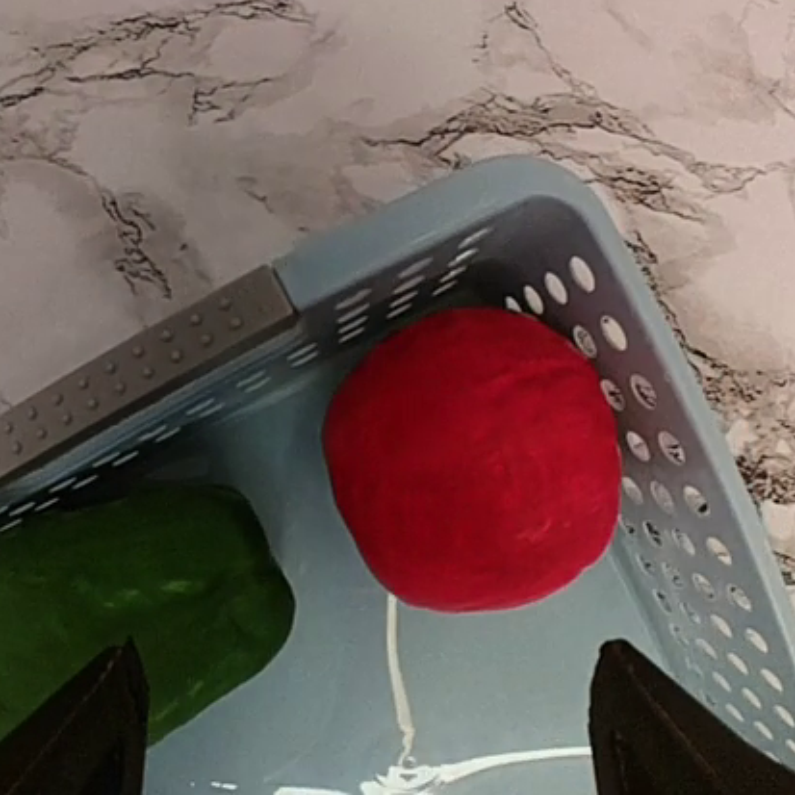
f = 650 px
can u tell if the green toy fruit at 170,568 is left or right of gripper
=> My answer: left.
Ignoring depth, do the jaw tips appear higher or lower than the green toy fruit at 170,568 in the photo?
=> The jaw tips are lower in the photo.
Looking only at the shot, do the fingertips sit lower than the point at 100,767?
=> Nope.
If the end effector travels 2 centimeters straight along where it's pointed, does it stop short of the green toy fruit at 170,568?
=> yep
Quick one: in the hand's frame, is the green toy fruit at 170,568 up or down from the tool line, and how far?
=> It's 2.1 centimeters down in the gripper's frame.
